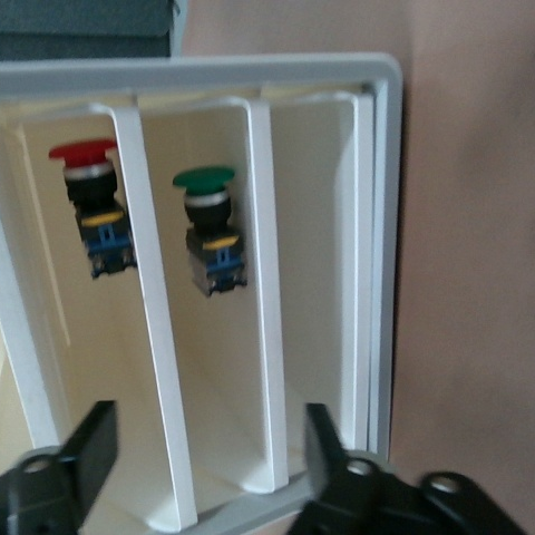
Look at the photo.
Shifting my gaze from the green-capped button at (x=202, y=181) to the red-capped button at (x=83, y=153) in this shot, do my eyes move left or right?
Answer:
Left
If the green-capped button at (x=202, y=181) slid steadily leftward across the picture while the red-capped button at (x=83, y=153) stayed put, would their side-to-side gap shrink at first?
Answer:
Yes
